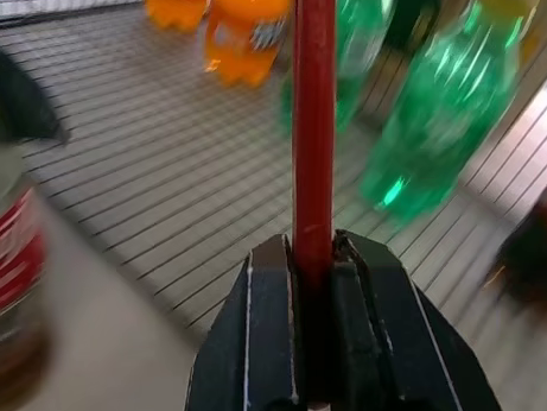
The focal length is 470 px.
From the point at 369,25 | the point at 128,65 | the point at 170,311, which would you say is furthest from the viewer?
the point at 128,65

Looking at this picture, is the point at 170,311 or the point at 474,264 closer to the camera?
the point at 170,311

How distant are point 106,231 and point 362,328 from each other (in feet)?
0.724

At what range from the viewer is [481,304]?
0.303 m

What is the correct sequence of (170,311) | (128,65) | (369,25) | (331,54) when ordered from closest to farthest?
(331,54), (170,311), (369,25), (128,65)

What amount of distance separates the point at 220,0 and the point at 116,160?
0.152 m

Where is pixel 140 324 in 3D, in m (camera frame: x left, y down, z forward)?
(0.065, 0.058, 0.227)

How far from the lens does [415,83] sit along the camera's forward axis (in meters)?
0.277

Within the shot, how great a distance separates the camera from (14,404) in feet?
0.611

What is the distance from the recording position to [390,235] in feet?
1.057

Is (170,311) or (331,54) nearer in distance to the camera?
(331,54)

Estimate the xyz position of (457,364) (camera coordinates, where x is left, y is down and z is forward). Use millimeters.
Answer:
(-25, 21, 64)

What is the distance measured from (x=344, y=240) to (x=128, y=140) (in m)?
0.264

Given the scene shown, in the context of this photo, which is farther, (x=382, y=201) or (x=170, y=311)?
(x=382, y=201)

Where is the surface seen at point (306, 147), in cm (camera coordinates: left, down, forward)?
(-0.5, -0.9, 7.7)

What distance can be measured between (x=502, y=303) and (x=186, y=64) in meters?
0.308

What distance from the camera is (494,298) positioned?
31.0 cm

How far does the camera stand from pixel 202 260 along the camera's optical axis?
264 millimetres

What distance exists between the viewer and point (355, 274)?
77 mm

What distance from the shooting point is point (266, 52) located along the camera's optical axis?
0.377 m

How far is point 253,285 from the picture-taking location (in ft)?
0.237

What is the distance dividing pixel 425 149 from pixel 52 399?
0.791 feet
